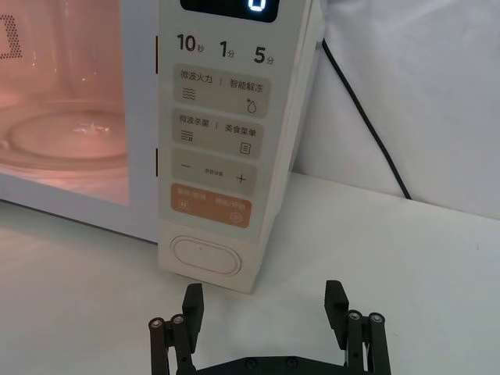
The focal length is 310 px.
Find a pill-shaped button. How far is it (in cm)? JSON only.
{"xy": [203, 258], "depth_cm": 24.3}
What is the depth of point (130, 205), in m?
0.24
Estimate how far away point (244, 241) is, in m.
0.23
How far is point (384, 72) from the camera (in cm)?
41.2
